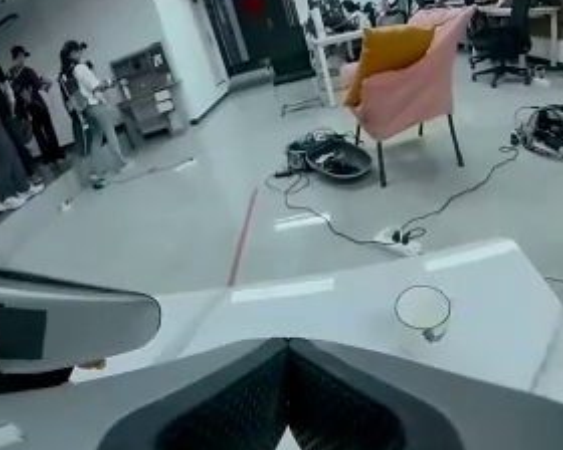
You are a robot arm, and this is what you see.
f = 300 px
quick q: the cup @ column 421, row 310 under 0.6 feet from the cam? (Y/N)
N
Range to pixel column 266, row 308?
Around 2.0 feet.
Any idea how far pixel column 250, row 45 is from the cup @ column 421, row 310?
Somewhere around 19.3 feet.
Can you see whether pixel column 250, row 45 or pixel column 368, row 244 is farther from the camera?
It's pixel column 250, row 45.
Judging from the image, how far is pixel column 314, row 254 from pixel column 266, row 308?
Estimated: 2.5 feet.
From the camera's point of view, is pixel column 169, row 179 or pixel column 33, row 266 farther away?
Pixel column 169, row 179 is the farther one.
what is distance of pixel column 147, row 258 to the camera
It's 5.4 feet away.
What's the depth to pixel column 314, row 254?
Somewhere near 4.4 feet.
